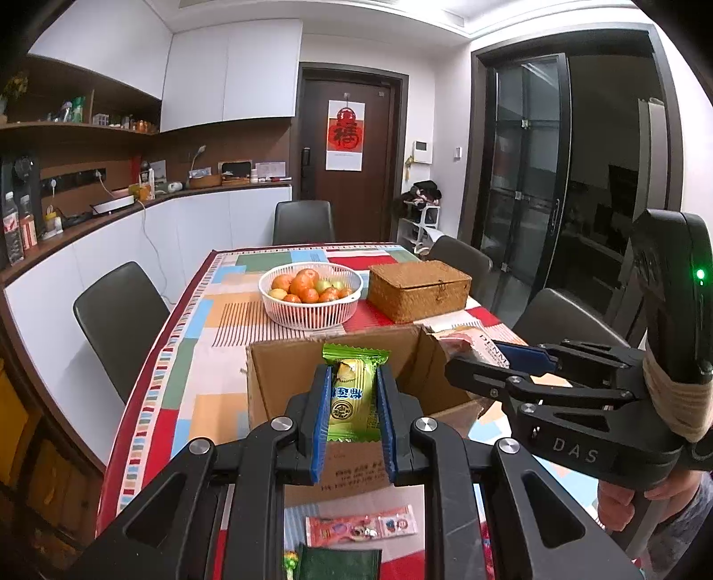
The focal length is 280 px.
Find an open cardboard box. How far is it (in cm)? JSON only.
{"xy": [285, 379], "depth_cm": 33.7}
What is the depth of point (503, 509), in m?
0.048
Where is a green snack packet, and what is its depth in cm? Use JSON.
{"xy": [351, 393], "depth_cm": 11.3}
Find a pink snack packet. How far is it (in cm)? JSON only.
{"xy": [361, 528], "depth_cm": 23.2}
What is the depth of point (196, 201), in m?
1.637
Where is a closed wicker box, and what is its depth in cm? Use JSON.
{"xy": [419, 290], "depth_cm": 62.8}
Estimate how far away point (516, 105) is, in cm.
122.2
